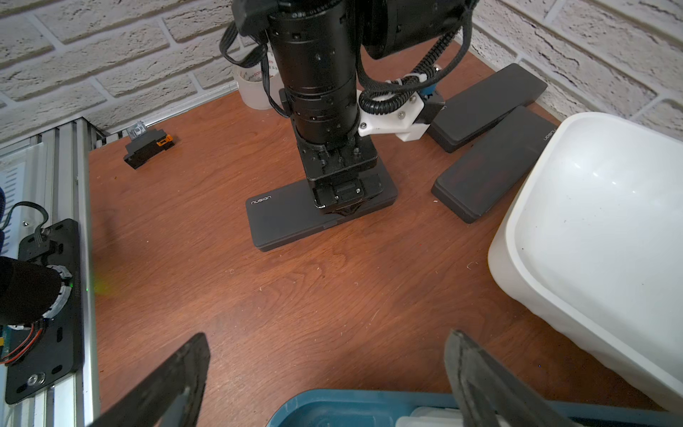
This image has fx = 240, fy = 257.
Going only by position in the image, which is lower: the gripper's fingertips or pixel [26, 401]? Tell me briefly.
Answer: In the image, pixel [26, 401] appears lower than the gripper's fingertips.
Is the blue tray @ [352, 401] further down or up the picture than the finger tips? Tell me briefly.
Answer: In the picture, the blue tray @ [352, 401] appears further down.
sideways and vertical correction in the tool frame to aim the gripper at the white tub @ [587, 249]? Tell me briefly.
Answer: It's 0.304 m right and 0.079 m down.
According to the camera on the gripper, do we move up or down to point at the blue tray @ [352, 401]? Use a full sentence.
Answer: Seen from the hand camera, aiming at the blue tray calls for a shift down.
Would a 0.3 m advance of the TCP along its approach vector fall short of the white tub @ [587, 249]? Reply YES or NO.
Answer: NO
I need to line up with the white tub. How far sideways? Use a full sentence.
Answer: The side-to-side move that centers the gripper on the white tub is 0.304 m right.
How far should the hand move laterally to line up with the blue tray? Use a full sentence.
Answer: Measured sideways from the fingers, the position of the blue tray is 0.016 m right.
